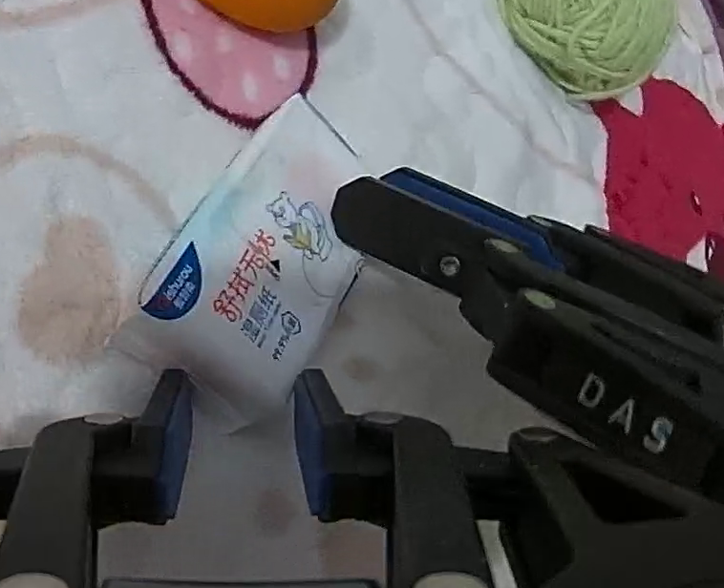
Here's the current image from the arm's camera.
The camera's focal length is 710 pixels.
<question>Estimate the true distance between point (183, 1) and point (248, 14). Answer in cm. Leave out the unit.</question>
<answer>1.9</answer>
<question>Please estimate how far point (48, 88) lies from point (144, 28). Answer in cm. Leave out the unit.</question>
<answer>3.4</answer>
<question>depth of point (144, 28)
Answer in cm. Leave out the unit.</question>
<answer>17.5</answer>
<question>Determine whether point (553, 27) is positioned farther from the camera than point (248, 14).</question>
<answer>Yes.</answer>
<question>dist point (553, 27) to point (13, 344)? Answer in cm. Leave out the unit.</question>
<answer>22.7</answer>
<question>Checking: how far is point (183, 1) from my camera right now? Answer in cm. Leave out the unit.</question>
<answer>18.4</answer>
